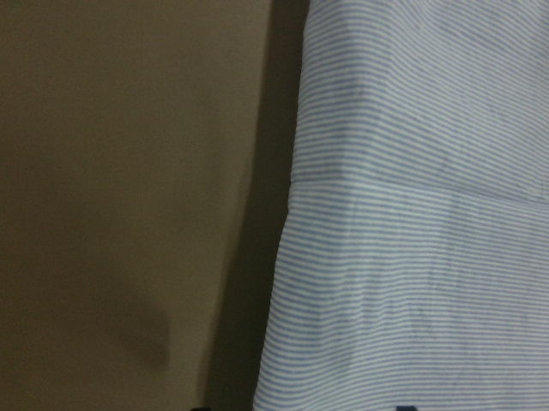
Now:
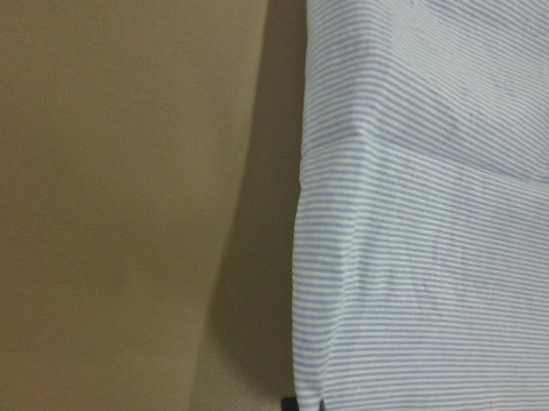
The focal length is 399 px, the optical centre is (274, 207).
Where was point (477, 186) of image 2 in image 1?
[473, 211]
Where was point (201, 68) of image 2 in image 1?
[193, 97]
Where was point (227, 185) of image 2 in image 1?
[222, 218]
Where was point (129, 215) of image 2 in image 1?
[118, 253]
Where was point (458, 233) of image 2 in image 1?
[456, 259]
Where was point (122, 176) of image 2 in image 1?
[110, 212]
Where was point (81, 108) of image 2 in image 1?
[66, 141]
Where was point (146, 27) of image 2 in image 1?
[135, 55]
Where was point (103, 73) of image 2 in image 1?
[89, 103]
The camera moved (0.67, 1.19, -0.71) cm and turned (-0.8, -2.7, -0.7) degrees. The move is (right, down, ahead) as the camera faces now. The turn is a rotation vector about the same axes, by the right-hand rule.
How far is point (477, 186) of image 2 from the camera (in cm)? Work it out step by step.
Same point in image 1: (473, 211)
Lens distortion: small
Without the rotation = (473, 211) rotated by (0.8, 2.7, 0.7) degrees = (497, 208)
Shift in y = 208 - 186 = 22 px
Pixels from centre = 208 - 207 = 1 px
Depth = (focal length * move down - pixels from centre * move ahead) / shift = (399 * 1.19 - 1 * (-0.71)) / 22 = (474.81 - (-0.71)) / 22 = 475.52 / 22 = 21.6 cm
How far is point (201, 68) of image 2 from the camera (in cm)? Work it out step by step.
Same point in image 1: (193, 97)
Lens distortion: small
Without the rotation = (193, 97) rotated by (0.8, 2.7, 0.7) degrees = (213, 91)
Shift in y = 91 - 68 = 23 px
Pixels from centre = 91 - 207 = -116 px
Depth = (focal length * move down - pixels from centre * move ahead) / shift = (399 * 1.19 - (-116) * (-0.71)) / 23 = (474.81 - 82.36) / 23 = 392.45 / 23 = 17.1 cm
